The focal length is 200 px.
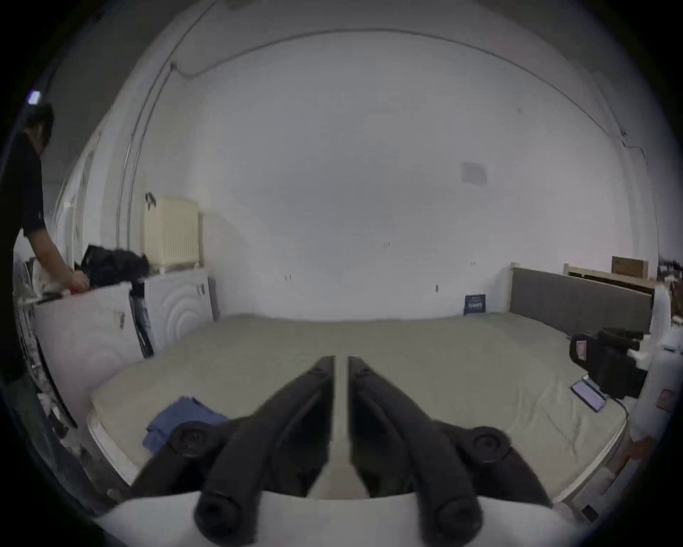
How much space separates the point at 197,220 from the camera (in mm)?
1222

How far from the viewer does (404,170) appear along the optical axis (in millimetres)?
1160

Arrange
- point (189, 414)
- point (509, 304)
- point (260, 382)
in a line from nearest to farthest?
point (189, 414), point (260, 382), point (509, 304)

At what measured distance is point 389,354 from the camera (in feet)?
2.546

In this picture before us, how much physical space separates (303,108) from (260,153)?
1.574 ft

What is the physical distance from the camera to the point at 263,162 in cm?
123.3

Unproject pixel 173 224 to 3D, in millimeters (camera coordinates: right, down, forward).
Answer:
(-1113, -327, 1007)

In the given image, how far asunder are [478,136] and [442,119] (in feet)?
1.006

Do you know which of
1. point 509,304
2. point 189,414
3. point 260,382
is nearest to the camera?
point 189,414

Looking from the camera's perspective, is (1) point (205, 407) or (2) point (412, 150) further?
(2) point (412, 150)

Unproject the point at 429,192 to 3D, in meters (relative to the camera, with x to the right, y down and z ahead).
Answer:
(0.567, -0.529, 1.161)

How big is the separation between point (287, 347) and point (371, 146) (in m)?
1.289

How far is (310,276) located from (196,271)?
30.57 inches

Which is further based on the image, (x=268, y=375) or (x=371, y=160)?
(x=371, y=160)

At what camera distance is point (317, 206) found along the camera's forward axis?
1238mm

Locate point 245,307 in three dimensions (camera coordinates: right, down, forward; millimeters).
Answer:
(-708, 243, 1359)

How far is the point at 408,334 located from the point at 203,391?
92.6 cm

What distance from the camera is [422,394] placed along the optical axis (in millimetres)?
504

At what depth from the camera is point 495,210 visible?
112.0cm

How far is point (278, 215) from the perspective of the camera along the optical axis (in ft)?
4.163

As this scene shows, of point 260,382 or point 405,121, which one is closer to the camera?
point 260,382

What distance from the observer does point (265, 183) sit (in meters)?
1.251

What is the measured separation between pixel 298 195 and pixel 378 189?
51.9cm
